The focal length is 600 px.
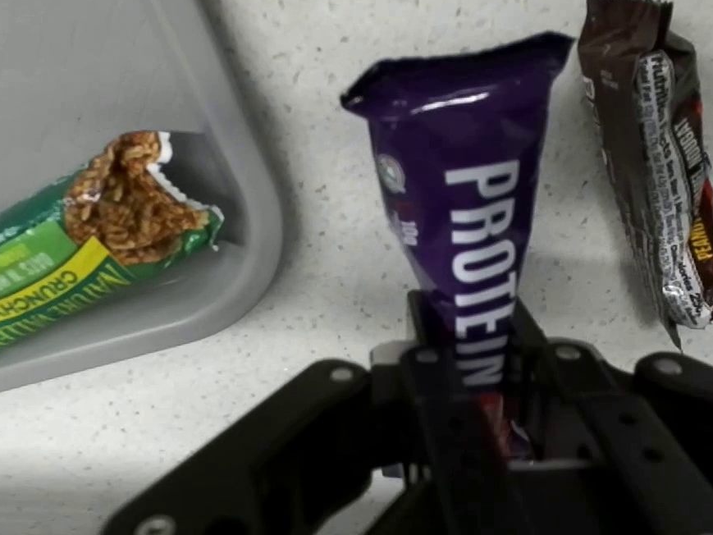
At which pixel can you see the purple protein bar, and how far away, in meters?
[468, 181], 0.114 meters

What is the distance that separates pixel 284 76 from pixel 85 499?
247mm

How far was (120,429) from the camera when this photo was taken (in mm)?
282

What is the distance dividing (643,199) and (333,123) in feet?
0.343

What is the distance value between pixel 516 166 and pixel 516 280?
0.031m

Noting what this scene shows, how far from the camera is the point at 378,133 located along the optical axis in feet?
0.378

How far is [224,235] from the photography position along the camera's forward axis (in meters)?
0.220

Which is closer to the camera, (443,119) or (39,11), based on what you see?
(443,119)

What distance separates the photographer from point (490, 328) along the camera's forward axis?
0.460 ft

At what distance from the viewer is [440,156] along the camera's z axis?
0.111 meters

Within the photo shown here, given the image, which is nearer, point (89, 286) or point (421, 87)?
point (421, 87)

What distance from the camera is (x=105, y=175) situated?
0.183 metres

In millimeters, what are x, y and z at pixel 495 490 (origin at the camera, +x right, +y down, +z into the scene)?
(19, 30, 81)

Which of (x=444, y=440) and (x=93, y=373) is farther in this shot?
(x=93, y=373)

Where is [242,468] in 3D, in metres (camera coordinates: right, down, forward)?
(-0.018, 0.031, 0.093)

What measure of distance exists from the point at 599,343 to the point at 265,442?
8.20 inches

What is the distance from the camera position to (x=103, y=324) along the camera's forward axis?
22.9cm

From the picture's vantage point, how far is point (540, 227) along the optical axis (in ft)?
0.753
